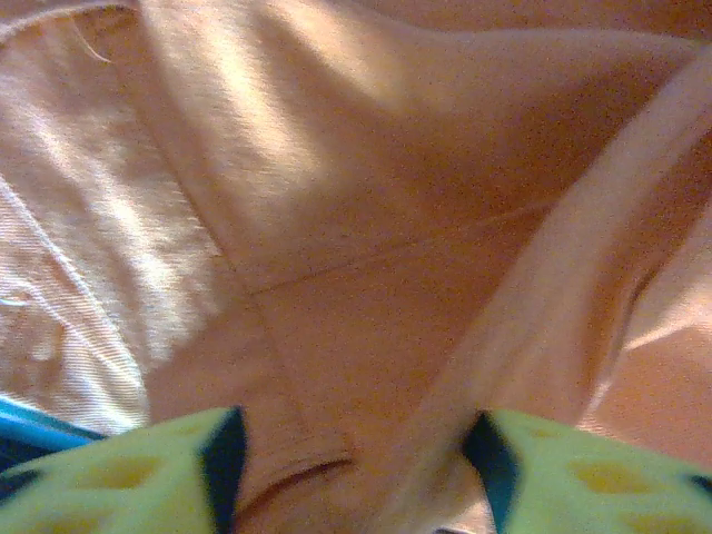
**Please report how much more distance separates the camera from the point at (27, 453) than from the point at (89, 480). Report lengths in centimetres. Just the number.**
11.4

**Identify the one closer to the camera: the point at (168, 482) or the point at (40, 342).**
point at (168, 482)

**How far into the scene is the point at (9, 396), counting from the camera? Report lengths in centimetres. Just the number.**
17.2

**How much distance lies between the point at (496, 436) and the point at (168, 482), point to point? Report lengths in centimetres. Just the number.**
5.9

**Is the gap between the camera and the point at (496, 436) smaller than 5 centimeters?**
No

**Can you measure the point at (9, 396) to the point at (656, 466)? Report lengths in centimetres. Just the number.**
21.3

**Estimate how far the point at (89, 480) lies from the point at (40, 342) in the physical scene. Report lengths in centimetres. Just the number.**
13.8

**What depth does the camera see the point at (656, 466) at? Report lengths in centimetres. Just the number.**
6.5

